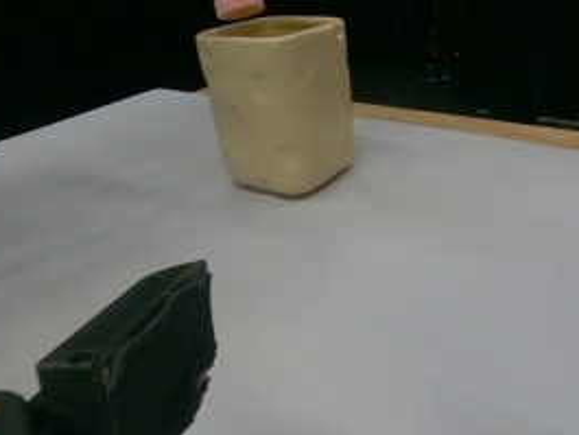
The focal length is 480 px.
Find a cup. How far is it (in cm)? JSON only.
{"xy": [274, 57], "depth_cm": 29.0}
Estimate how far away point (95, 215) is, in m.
0.353
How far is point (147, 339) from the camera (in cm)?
6.9
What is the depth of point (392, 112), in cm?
55.6
